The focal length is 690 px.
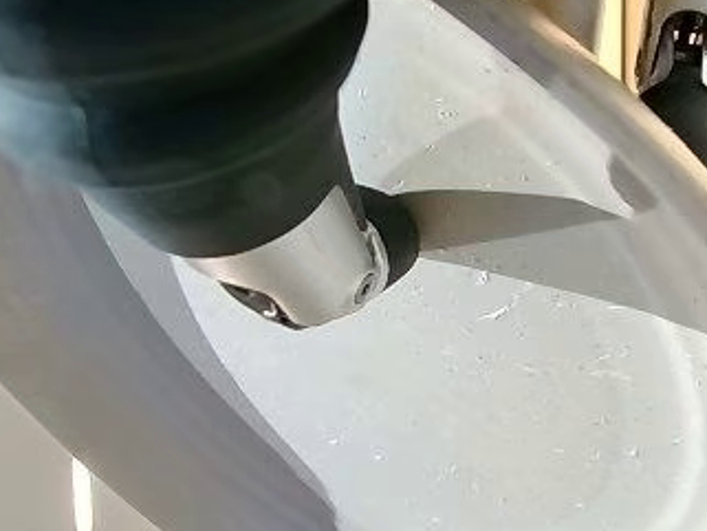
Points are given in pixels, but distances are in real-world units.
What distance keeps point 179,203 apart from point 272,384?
139 mm

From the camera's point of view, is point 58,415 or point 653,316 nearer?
point 653,316

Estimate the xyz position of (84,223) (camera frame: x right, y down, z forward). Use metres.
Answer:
(-0.072, -0.012, 0.205)

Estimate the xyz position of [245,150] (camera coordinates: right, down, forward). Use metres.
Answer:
(-0.010, -0.011, 0.070)

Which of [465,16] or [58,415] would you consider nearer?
[465,16]

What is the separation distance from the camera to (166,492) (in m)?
0.22

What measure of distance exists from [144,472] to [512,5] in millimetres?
183

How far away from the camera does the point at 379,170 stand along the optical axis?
0.14m

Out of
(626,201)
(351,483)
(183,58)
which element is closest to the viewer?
(183,58)

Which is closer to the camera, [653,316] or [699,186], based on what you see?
[699,186]

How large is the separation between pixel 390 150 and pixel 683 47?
2.23 inches

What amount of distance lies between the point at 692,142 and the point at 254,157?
77 mm

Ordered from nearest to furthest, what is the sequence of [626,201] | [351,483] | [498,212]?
[626,201], [498,212], [351,483]

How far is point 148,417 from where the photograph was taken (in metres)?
0.22

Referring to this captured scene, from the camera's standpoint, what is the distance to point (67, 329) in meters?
0.21

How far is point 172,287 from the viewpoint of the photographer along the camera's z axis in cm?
21.0

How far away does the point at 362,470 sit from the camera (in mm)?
205

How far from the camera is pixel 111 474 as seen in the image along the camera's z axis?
0.709 ft

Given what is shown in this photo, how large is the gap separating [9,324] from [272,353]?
6.9 cm

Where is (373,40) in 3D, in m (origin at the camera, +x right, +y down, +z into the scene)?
(0.003, -0.037, 0.114)

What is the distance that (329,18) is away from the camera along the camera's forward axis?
0.07 meters

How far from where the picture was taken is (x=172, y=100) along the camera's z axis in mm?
64

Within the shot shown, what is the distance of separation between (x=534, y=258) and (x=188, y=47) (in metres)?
0.09
